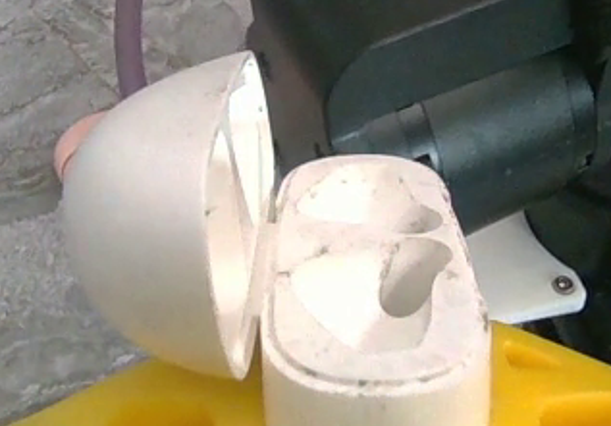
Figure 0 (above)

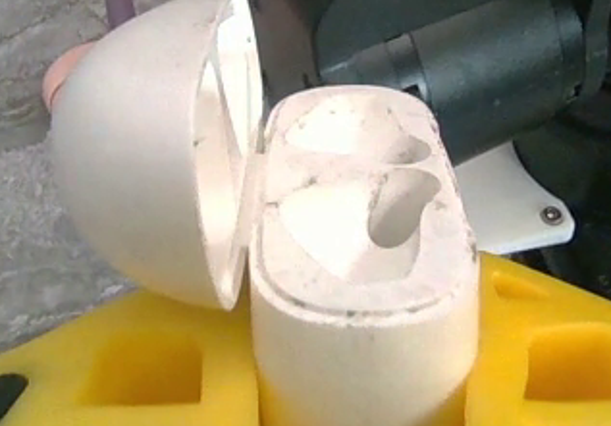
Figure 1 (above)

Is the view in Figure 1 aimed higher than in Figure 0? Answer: No.
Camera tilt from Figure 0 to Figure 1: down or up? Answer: Down.
